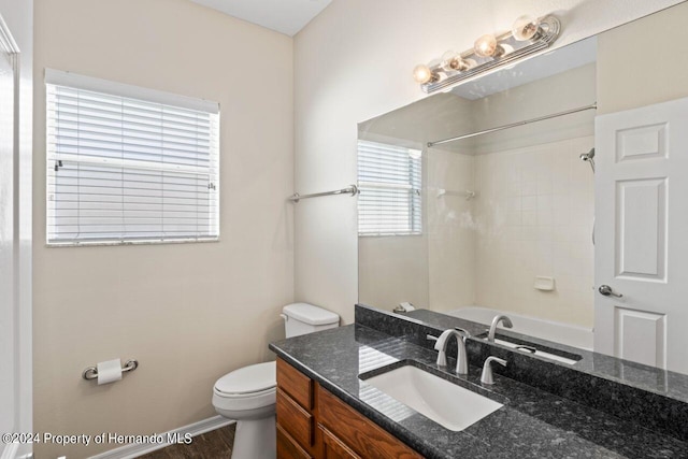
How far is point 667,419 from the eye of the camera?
2.96 feet

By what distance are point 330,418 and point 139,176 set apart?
5.62 feet

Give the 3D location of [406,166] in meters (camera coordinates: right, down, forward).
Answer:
(0.31, -0.31, 1.78)

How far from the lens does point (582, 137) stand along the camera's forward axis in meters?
1.12

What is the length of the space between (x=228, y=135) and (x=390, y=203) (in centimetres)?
122

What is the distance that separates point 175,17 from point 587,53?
7.18 ft

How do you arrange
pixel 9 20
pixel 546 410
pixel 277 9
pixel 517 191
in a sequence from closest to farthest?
pixel 9 20
pixel 546 410
pixel 517 191
pixel 277 9

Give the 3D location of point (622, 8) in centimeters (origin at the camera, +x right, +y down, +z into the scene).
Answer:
(83, -66, 107)

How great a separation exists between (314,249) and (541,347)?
151 centimetres

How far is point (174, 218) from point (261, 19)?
1440mm

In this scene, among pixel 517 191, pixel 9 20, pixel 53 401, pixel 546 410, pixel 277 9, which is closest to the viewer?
pixel 9 20

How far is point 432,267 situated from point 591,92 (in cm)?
86

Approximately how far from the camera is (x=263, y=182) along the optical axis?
2.52 m

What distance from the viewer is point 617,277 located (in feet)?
3.46

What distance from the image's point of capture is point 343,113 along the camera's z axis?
2.16 metres

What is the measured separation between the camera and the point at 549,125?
1215 mm

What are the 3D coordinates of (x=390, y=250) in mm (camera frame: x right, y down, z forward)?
(247, 113, 1893)

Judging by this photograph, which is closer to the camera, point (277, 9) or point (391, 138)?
point (391, 138)

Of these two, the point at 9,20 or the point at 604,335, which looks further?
the point at 604,335

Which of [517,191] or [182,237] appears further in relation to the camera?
[182,237]

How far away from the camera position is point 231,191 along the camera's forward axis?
7.81 feet

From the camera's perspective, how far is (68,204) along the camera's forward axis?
1872 mm

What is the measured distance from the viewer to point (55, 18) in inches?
71.9
